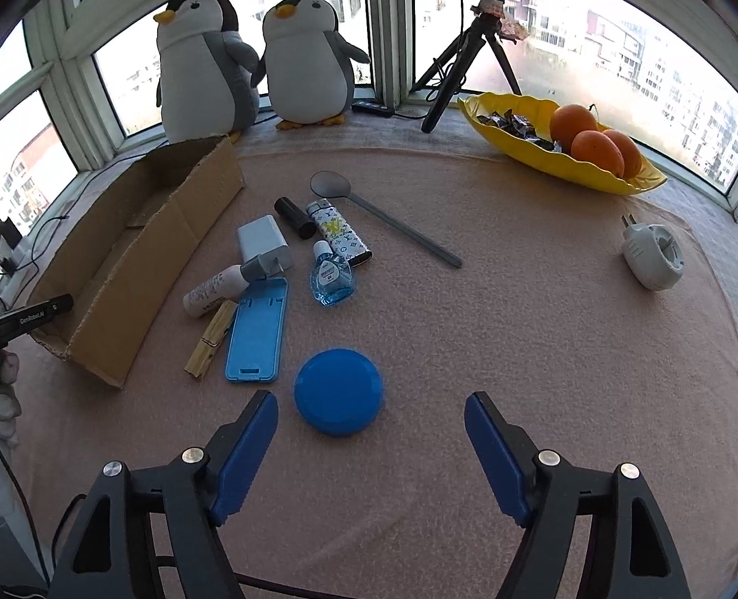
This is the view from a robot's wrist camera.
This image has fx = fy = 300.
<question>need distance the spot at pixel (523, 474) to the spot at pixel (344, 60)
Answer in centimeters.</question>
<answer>46.1 cm.</answer>
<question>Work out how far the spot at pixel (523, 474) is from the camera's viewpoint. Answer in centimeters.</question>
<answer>6.2 cm.</answer>
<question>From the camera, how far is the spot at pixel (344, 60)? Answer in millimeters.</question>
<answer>322 mm.</answer>
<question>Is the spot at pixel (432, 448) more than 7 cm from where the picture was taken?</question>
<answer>Yep.</answer>
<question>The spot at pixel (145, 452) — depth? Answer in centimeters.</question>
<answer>14.9 cm.</answer>
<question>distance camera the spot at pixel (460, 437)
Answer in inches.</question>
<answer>6.0 in.</answer>
